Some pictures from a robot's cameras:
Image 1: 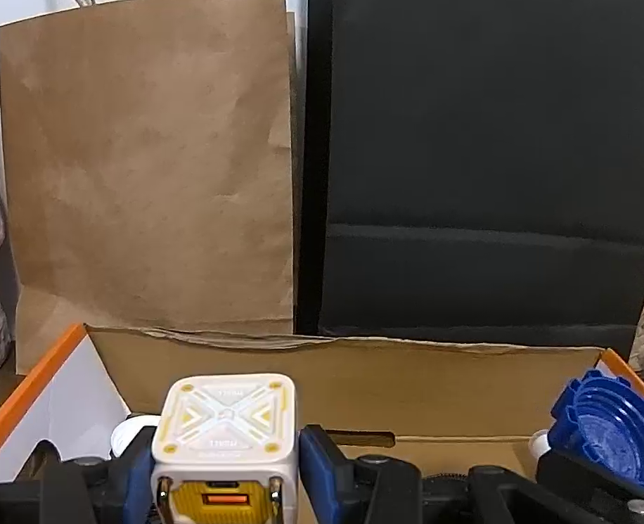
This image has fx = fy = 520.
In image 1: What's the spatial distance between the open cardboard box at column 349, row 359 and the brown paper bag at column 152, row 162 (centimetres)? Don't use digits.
seventeen centimetres
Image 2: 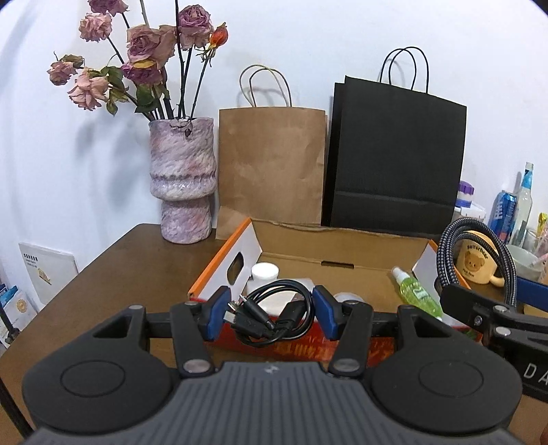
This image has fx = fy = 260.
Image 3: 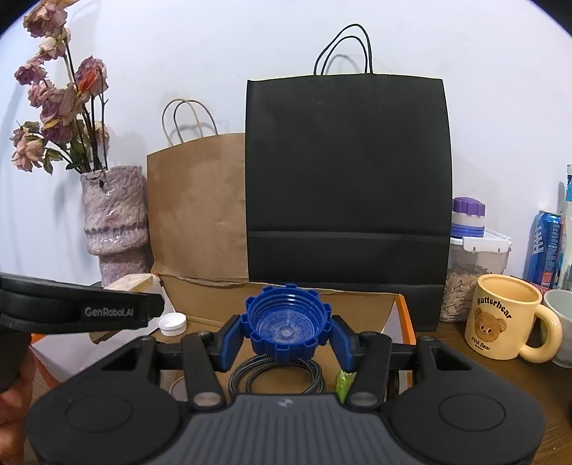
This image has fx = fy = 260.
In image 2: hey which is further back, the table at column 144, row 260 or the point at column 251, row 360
the table at column 144, row 260
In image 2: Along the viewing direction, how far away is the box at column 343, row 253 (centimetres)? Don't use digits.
forty-three centimetres
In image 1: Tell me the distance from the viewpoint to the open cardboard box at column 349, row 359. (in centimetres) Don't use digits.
thirty centimetres
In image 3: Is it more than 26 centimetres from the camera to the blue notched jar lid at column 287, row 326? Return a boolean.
false
